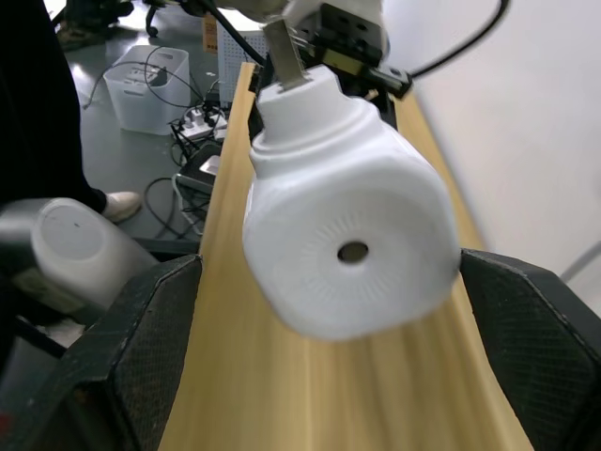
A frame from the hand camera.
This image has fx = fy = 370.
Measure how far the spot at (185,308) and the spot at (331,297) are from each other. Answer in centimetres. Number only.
4.0
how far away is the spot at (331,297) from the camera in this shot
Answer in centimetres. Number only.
10.3
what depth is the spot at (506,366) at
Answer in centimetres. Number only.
7.7
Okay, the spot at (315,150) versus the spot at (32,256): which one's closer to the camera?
spot at (315,150)
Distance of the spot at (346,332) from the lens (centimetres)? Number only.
10.6
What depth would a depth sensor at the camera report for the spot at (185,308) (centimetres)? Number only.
8.8
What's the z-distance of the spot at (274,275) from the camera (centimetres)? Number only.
9.8
